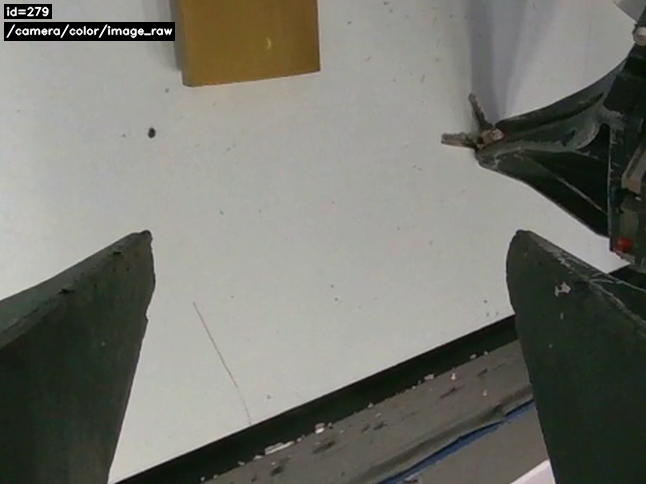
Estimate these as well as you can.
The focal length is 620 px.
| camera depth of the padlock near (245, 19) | 0.227 metres. |
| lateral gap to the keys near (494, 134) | 0.086 metres right. |
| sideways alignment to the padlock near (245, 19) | 0.031 metres left. |
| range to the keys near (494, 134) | 0.325 metres. |
